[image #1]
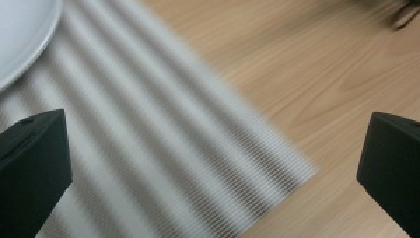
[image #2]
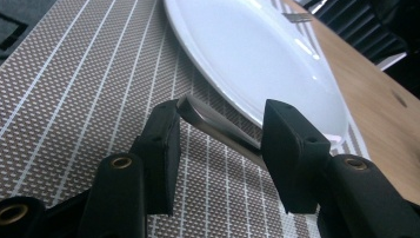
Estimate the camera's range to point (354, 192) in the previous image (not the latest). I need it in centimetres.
Around 18.2 cm.

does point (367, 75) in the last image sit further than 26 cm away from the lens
Yes.

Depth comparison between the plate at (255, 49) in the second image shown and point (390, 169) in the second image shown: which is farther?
Point (390, 169) in the second image shown.

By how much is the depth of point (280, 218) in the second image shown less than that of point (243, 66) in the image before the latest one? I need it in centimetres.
6.8 cm.

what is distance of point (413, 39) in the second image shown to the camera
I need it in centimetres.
Around 99.4 cm.

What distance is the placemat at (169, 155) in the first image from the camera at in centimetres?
Around 18.1 cm.

